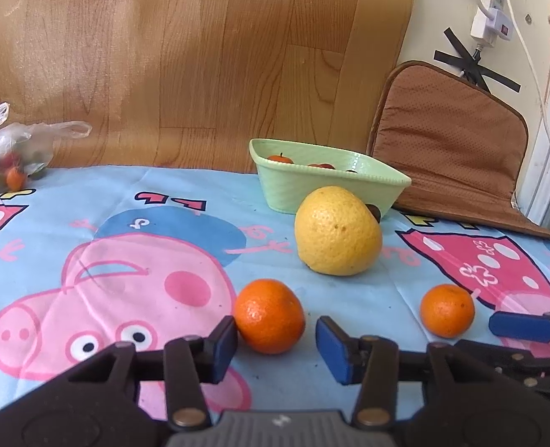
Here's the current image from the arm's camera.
Operator: Out of the tangerine at <268, 316> and the desk at <63, 214>, which is closer in? Tell me briefly.
Robot: The tangerine.
Operator: Camera distance of the surface at <386, 151>? Tell me briefly.
Robot: Looks like 47.9cm.
Operator: Compute the norm of the vector from the desk at <63, 214> to the surface at <148, 370>. Tell me briefly.
Robot: My estimate is 24.3cm.
Operator: Calculate the distance from the surface at <386, 151> to the tangerine at <268, 316>. Tell me briefly.
Robot: The distance is about 42.2cm.
